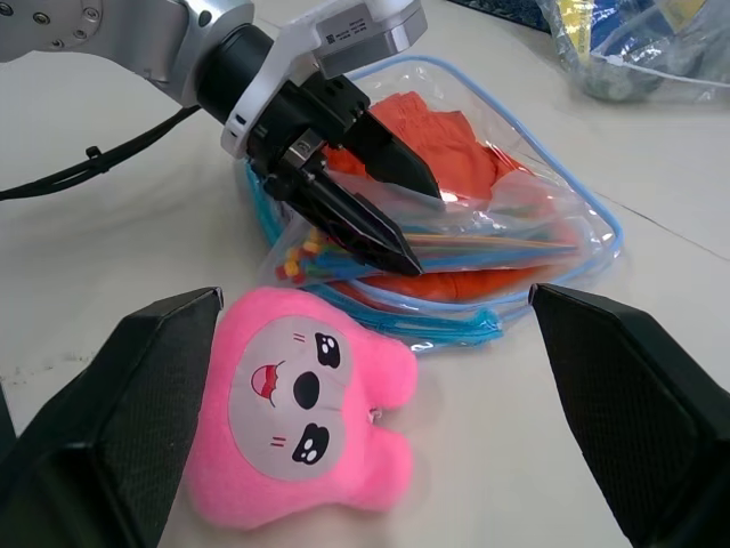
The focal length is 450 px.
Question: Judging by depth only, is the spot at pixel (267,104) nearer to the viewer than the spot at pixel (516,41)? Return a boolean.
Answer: true

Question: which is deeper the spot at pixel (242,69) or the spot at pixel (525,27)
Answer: Probably the spot at pixel (525,27).

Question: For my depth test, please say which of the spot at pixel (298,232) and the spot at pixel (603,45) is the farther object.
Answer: I think the spot at pixel (603,45).

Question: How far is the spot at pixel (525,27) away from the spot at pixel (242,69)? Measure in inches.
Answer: approx 23.5 inches

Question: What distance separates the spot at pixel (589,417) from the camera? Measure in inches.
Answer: Approximately 3.1 inches.

